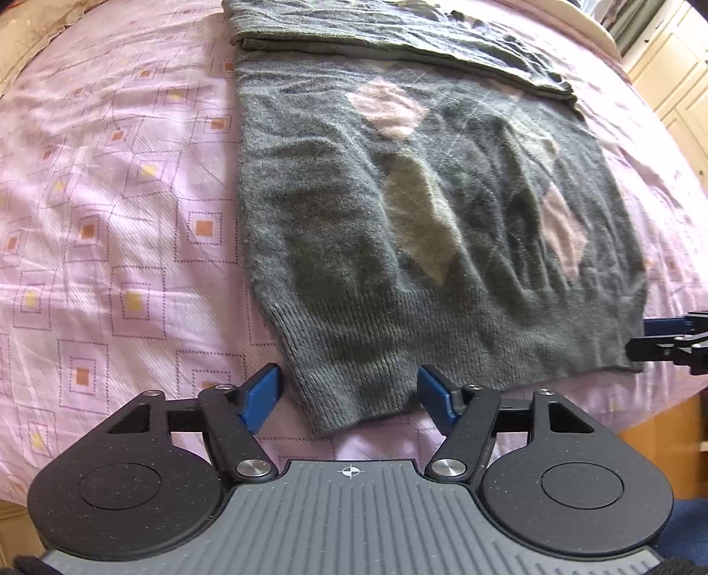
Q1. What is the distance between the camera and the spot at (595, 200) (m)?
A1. about 0.241 m

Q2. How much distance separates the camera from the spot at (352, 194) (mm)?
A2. about 175 mm

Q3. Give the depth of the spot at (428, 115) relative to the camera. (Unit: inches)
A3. about 8.9 in

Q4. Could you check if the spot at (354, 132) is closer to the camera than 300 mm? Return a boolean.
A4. true

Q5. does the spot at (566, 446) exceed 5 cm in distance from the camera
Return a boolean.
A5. true

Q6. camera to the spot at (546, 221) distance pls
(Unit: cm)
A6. about 21.4 cm

